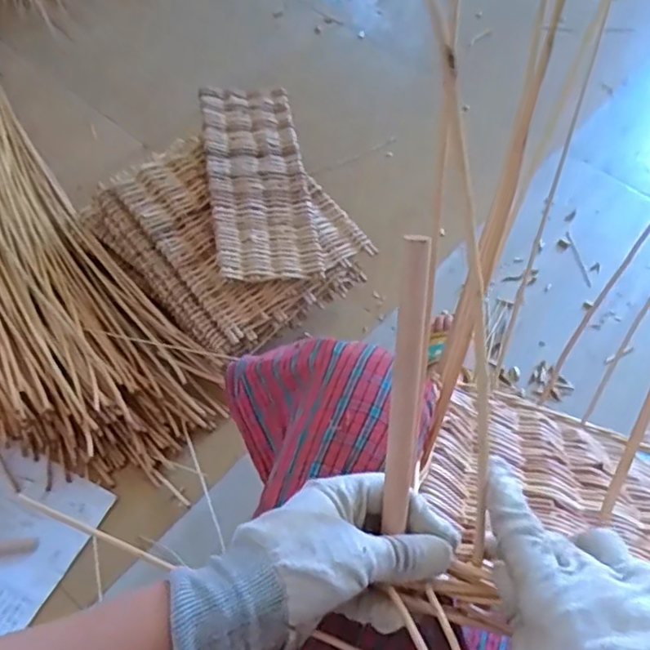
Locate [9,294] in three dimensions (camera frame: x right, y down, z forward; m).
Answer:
(-0.457, -0.044, 0.902)

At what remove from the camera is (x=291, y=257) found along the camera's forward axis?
2.912 feet

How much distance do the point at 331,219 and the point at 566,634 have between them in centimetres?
74.8

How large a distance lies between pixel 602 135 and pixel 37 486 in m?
1.227

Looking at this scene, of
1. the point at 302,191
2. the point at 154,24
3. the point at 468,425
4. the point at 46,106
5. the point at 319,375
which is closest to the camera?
the point at 319,375

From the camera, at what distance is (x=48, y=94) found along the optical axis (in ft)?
4.068

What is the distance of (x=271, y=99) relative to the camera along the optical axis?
1046 millimetres

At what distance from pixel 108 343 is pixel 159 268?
12.8cm

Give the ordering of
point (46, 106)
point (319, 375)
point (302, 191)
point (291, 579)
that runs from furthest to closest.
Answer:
1. point (46, 106)
2. point (302, 191)
3. point (319, 375)
4. point (291, 579)

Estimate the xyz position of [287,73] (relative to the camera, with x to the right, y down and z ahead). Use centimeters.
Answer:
(-8.2, -54.5, 134.7)

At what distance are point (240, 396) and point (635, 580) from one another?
1.152 ft

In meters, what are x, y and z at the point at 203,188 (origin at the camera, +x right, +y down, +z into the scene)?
(-0.186, -0.210, 0.956)

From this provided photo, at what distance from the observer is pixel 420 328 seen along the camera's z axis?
0.334 m

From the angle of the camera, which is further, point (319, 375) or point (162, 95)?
point (162, 95)

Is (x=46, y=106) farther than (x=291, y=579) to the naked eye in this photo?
Yes

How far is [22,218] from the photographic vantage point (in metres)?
1.014

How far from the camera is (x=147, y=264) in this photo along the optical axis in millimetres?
913

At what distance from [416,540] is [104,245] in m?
0.788

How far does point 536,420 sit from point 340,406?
0.350 m

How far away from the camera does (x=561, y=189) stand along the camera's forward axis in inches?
46.79

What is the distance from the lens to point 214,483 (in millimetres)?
874

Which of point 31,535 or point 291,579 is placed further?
point 31,535

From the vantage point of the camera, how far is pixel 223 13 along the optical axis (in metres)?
1.430
